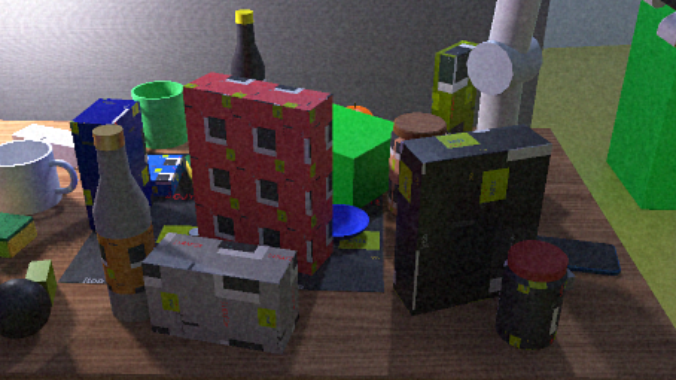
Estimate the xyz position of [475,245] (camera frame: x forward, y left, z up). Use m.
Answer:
(0.800, -0.162, -0.065)

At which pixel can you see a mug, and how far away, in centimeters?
[29,179], 100.4 centimeters

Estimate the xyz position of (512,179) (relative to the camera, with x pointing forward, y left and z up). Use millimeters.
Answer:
(773, -199, 11)

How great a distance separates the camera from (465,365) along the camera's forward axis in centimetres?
74.6

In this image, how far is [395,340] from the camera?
78.3 centimetres

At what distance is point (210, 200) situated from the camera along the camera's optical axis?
912mm

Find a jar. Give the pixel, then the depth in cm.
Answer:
(532, 294), 72.5 cm

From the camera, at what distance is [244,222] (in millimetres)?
902

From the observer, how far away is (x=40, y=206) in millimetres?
1031

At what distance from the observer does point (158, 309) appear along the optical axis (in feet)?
2.544

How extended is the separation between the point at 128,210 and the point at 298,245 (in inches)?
8.75

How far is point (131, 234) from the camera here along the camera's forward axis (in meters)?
0.760

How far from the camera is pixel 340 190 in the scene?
40.51 inches
